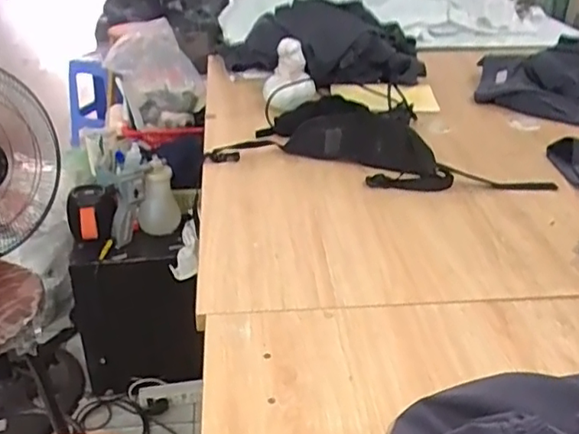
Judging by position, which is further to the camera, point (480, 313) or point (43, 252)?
point (43, 252)

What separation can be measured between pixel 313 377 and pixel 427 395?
123 mm

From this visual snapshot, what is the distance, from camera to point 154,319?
1.54 metres

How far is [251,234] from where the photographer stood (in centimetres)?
87.9

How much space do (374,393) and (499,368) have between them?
0.457 feet

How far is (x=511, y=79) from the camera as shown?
137.7cm

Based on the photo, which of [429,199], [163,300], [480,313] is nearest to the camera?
[480,313]

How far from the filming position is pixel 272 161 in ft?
3.60

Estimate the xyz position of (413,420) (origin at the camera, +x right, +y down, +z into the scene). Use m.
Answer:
(0.122, 0.200, 0.589)

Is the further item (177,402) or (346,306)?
(177,402)

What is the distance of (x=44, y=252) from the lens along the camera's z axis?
1.84 meters

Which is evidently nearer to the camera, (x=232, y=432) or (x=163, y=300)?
(x=232, y=432)

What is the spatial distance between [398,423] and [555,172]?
0.68m

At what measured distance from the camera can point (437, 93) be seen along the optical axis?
1403 millimetres

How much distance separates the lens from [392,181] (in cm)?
102.0

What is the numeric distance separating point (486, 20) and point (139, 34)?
42.01 inches

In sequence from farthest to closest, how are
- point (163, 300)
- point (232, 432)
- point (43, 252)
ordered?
point (43, 252), point (163, 300), point (232, 432)

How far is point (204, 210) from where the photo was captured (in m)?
0.95

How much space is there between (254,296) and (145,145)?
0.99 metres

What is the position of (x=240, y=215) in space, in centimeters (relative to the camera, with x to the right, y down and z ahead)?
(-7.7, -0.3, 93.9)

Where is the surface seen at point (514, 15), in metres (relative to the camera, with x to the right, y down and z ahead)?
(0.709, -0.635, 1.891)

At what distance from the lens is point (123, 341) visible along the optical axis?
1.58 meters

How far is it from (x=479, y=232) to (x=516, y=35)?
120.6 centimetres
